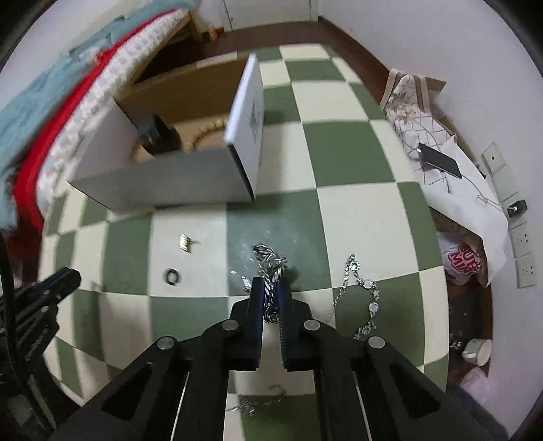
Question: is the surface at 345,73 behind the surface at 325,182 depth-wise
(yes/no)
Answer: yes

Question: is the surface at 166,228 behind the surface at 345,268 depth-wise
(yes/no)
Answer: yes

Question: is the surface at 244,256 behind the surface at 417,108 depth-wise
(yes/no)
Answer: no

